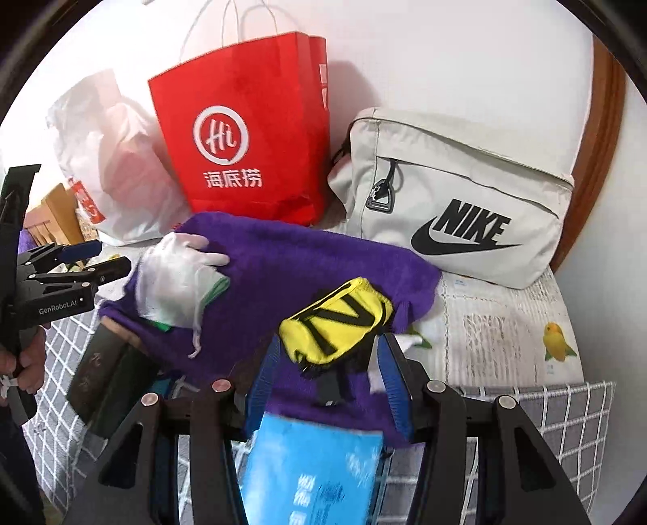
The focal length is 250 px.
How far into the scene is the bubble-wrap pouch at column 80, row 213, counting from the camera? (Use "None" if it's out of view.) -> None
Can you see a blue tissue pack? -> Yes.
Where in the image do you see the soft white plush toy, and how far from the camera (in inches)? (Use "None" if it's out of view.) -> None
